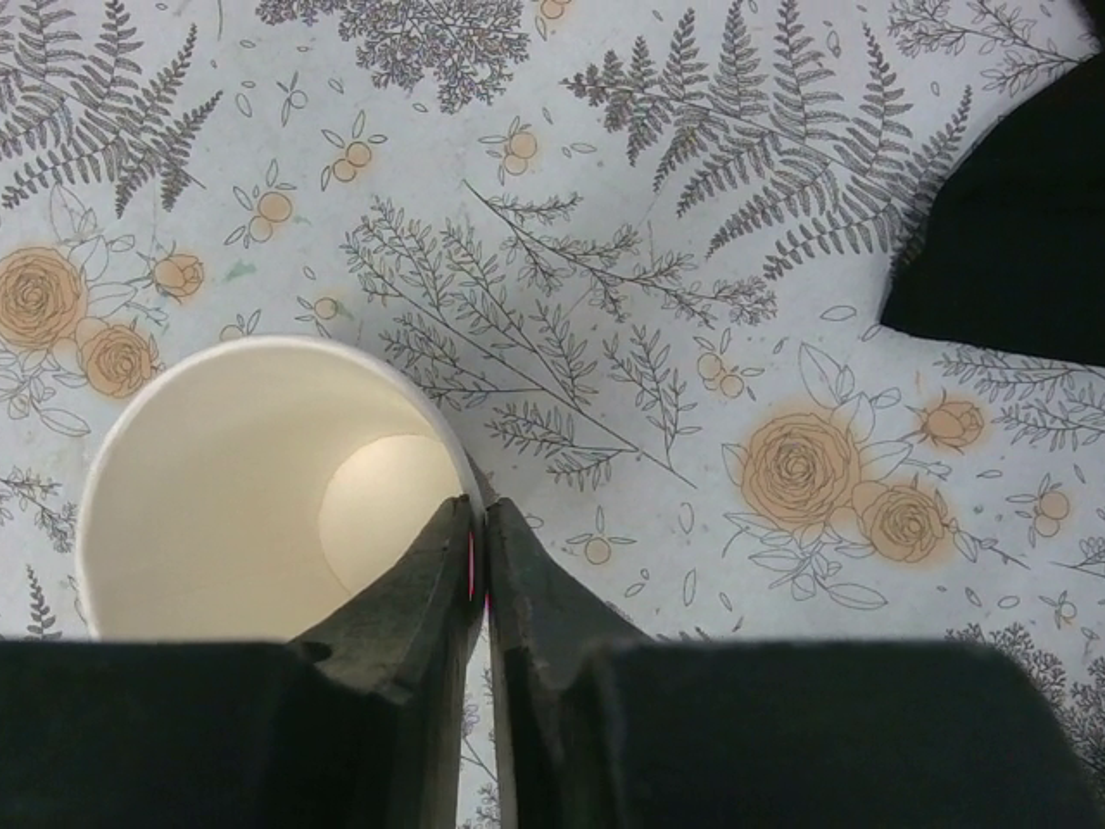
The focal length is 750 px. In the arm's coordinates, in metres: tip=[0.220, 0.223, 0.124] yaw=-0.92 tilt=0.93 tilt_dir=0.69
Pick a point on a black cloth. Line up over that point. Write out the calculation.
Black cloth: at (1057, 268)
Spot straight below the gripper: (502, 492)
Gap right in the picture ≈ 0.189 m
Gap up in the picture ≈ 0.073 m
Picture right, in the arm's axes = (cos(yaw), sin(yaw)) = (cos(-0.92), sin(-0.92)) = (0.606, -0.796)
Picture up, in the arm's axes = (-sin(yaw), cos(yaw)) = (0.796, 0.606)
Move = gap right × picture right + gap up × picture up = 0.189 × (0.606, -0.796) + 0.073 × (0.796, 0.606) = (0.173, -0.106) m
Target = tip + move = (0.220, 0.223) + (0.173, -0.106) = (0.393, 0.117) m
Length of the move = √(0.173² + (-0.106)²) = 0.203 m
Already lined up (within 0.02 m)? 0.203 ≥ 0.02, so no
